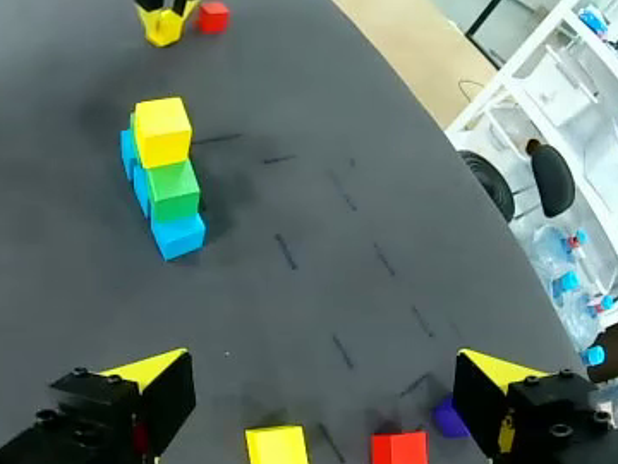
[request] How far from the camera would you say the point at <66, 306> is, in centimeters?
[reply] 20.5 cm
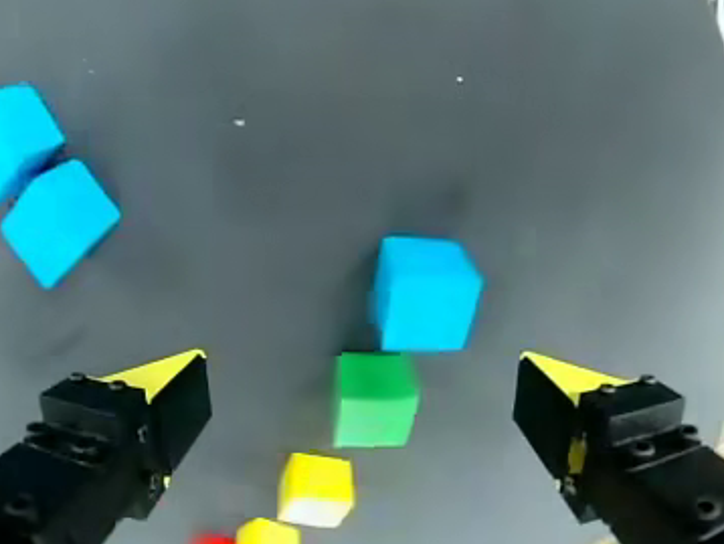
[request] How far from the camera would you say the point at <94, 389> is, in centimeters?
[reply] 7.2 cm
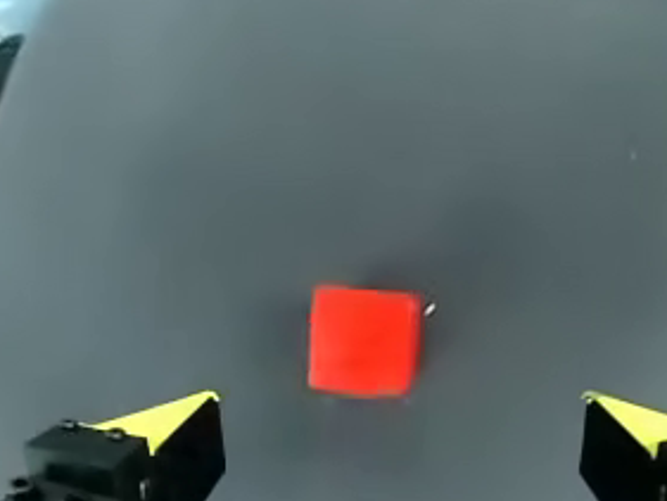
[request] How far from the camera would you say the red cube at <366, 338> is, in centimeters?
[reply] 15.0 cm
